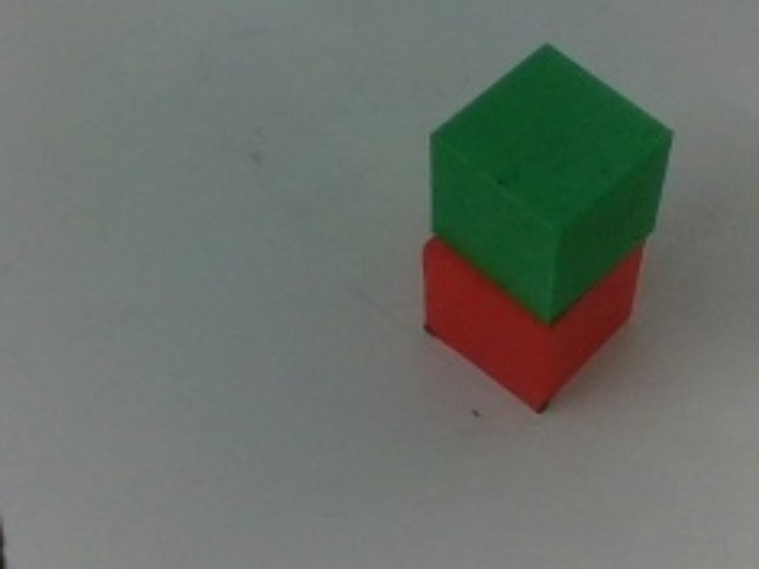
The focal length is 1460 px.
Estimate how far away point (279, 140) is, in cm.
54.4
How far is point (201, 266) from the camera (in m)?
0.51
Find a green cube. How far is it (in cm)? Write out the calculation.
Pixel: (550, 153)
Opposite edges: (476, 263), (615, 93)
Span in the image = sqrt((615 - 476)**2 + (263 - 93)**2) = 220 px
Real span ~ 6.5 cm
Distance = focal length * real span / span in the image = 1460 * 6.5 / 220 = 43.1 cm
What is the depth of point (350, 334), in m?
0.49
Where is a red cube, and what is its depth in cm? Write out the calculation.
Pixel: (531, 350)
Opposite edges: (428, 324), (616, 330)
Span in the image = sqrt((616 - 428)**2 + (330 - 324)**2) = 188 px
Real span ~ 6.1 cm
Distance = focal length * real span / span in the image = 1460 * 6.1 / 188 = 47.4 cm
